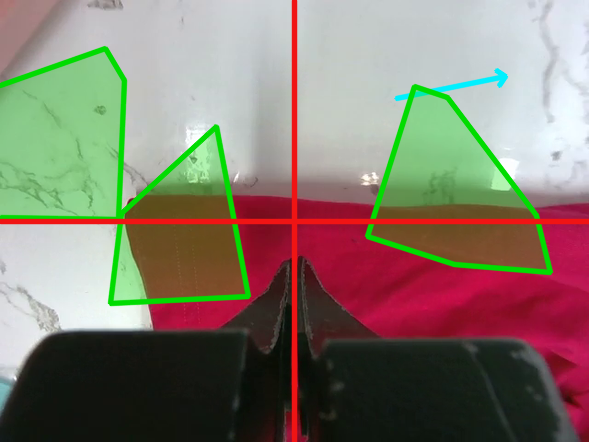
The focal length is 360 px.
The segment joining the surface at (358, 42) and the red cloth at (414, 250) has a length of 93 mm.
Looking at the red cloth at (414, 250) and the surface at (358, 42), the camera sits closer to the surface at (358, 42).
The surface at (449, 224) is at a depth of 150 mm.
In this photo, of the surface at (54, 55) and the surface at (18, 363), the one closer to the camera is the surface at (54, 55).
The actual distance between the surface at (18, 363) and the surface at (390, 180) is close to 205 mm.
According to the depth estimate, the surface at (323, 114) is 148 mm from the camera.
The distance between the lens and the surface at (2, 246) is 158 mm.
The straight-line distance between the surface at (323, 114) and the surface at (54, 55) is 103 mm.
